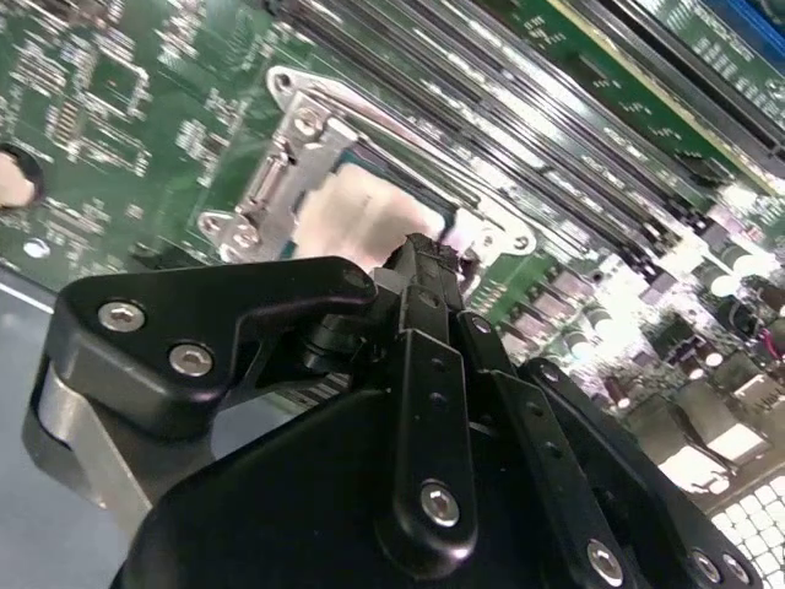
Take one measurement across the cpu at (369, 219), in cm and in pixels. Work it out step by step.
Physical size ≈ 4.8 cm
Edges: (301, 206), (439, 234)
Size in the image = √((439 - 301)² + (234 - 206)²) = 141 px
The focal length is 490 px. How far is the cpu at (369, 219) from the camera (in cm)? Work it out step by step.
Depth = focal length · physical size / size in the image = 490 · 4.8 / 141 = 16.7 cm
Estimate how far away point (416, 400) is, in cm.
7.9
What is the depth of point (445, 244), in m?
0.16
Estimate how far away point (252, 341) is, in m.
0.09
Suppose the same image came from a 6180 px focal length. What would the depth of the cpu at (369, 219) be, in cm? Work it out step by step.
Depth = focal length · physical size / size in the image = 6180 · 4.8 / 141 = 210.4 cm
